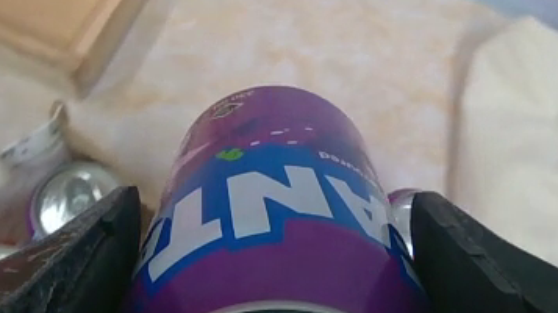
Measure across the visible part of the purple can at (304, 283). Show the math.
True size: about 5.3 cm
Edges: (132, 283), (419, 283)
Apparent size = 419 - 132 = 287 px
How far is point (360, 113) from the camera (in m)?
0.562
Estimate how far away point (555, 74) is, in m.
0.552
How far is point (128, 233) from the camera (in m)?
0.122
